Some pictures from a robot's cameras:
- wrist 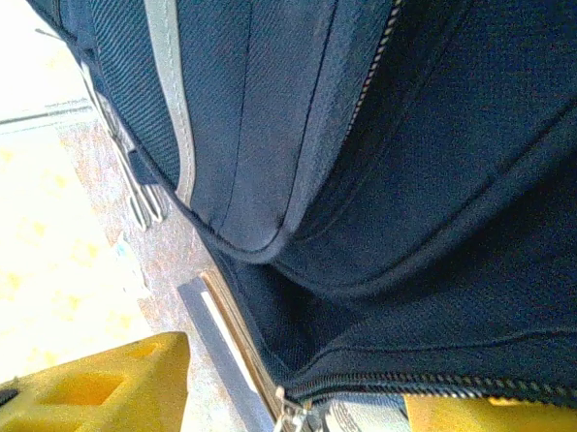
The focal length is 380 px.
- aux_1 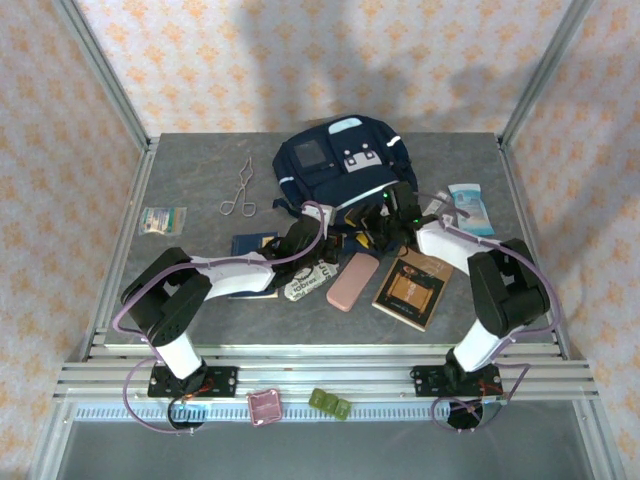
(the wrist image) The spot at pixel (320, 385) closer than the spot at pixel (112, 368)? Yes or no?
No.

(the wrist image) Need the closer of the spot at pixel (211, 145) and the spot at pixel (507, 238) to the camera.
spot at pixel (507, 238)

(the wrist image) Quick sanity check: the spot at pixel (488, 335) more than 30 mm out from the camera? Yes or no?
Yes.

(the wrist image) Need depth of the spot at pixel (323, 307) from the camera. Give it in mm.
142

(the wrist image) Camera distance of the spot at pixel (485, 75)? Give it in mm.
70

